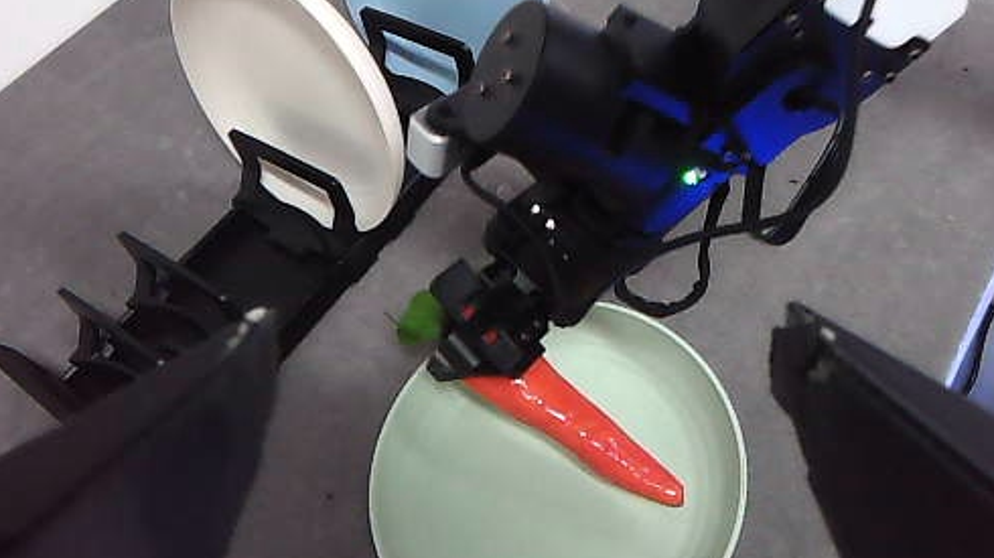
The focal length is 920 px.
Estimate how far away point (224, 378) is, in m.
0.11
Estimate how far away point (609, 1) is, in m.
0.77
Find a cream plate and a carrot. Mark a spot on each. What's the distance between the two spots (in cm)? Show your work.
Cream plate: at (278, 82), depth ≈ 62.0 cm
Carrot: at (577, 419), depth ≈ 49.2 cm
Difference in the image plane ≈ 27.1 cm
Depth difference = 62.0 - 49.2 = 12.8 cm
Straight-line distance = sqrt(difference in the image plane^2 + depth difference^2) = sqrt(27.1^2 + 12.8^2) = 30.0 cm
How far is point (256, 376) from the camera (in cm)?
11.9
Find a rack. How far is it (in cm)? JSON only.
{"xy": [169, 311], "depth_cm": 59.8}
